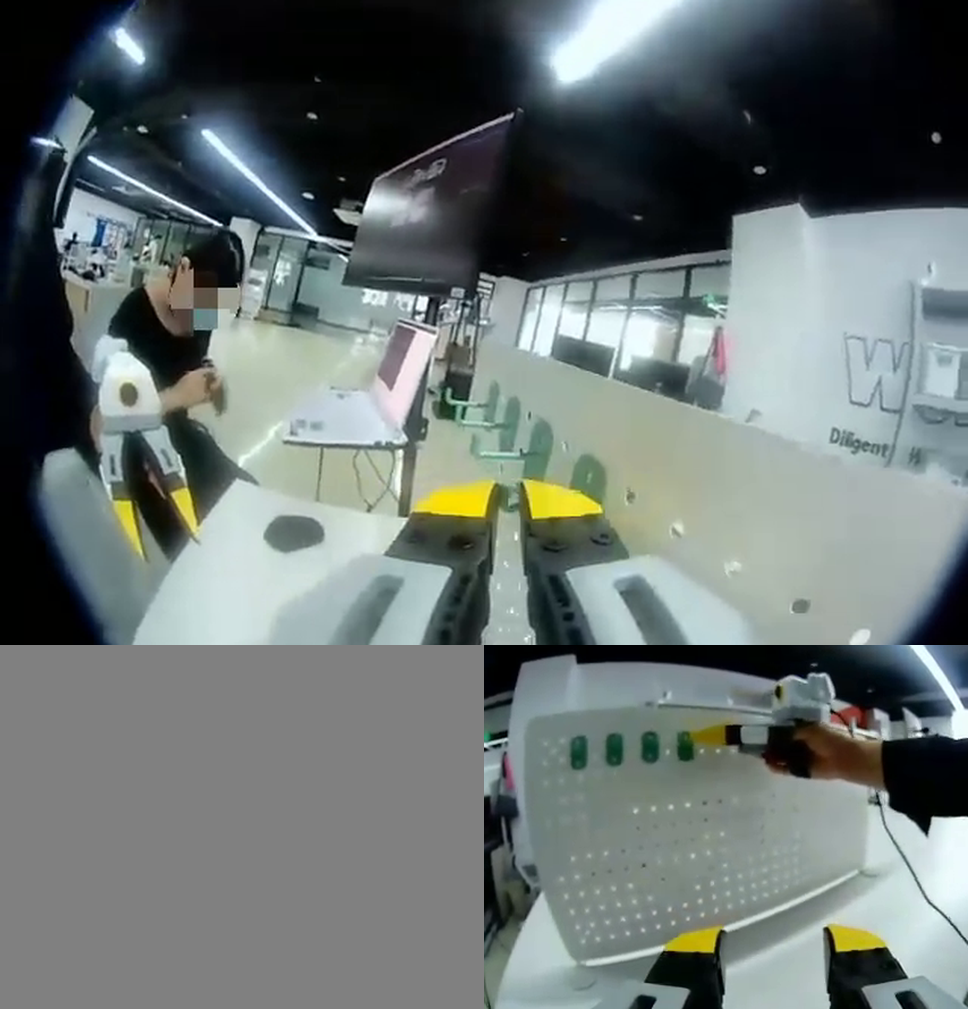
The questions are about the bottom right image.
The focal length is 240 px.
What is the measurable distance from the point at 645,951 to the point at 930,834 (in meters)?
1.159

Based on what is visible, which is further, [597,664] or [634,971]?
[597,664]

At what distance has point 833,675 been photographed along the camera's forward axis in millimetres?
2817

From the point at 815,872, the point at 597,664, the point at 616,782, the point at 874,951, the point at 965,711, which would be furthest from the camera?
the point at 965,711

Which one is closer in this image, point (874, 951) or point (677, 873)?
point (874, 951)

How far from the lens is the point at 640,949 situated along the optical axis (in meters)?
0.341

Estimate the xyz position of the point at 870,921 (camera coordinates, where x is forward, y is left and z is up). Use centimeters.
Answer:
(36.0, -25.4, -17.9)

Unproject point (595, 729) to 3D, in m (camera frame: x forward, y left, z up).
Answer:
(0.270, 0.180, 0.124)

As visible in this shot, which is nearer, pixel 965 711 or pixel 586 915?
pixel 586 915

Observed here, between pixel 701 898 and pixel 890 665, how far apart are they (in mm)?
4042

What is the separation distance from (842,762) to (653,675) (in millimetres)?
2853

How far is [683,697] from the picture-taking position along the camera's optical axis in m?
2.538

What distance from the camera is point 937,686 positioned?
8.315 ft

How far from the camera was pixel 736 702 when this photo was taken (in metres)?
2.822

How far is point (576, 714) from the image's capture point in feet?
0.830

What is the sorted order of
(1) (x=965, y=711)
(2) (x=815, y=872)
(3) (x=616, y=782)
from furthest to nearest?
(1) (x=965, y=711) → (2) (x=815, y=872) → (3) (x=616, y=782)

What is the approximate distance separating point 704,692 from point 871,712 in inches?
133.66

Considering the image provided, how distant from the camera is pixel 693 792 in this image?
348mm

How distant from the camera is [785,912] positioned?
44.6 centimetres

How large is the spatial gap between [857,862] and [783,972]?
40.8 cm

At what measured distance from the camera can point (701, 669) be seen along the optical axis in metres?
2.562

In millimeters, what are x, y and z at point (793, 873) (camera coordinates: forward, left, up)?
(463, -131, -94)

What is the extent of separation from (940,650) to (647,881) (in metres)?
4.145
